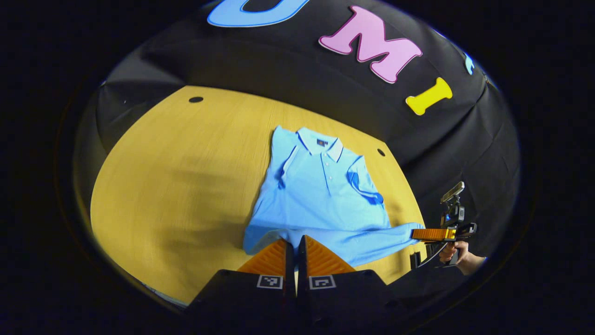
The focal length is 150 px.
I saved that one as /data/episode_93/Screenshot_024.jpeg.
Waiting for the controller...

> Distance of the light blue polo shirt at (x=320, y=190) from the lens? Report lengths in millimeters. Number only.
354
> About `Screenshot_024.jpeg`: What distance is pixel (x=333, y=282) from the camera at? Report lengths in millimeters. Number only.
59
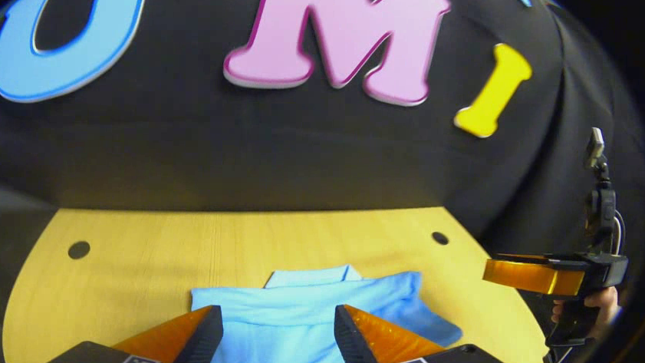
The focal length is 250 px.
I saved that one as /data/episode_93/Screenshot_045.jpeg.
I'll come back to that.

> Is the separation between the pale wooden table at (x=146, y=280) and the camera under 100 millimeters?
nope
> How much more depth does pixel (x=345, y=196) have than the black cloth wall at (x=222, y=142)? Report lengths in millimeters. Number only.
184
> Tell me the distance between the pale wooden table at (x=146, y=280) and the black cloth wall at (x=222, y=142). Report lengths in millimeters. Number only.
296
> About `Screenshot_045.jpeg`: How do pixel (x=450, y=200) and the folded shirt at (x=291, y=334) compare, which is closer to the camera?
folded shirt at (x=291, y=334)
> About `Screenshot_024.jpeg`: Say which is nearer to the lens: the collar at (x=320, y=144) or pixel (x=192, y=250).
pixel (x=192, y=250)
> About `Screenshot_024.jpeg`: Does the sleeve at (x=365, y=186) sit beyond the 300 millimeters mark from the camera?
yep
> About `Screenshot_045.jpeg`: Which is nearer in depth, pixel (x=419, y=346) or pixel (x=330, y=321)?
pixel (x=419, y=346)
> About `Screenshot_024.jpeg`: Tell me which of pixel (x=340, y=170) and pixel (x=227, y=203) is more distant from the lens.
pixel (x=340, y=170)
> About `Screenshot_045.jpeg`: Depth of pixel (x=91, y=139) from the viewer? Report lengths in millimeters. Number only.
240
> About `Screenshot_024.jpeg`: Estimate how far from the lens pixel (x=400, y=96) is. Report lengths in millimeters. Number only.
417
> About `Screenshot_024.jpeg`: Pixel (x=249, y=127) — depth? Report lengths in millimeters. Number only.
412
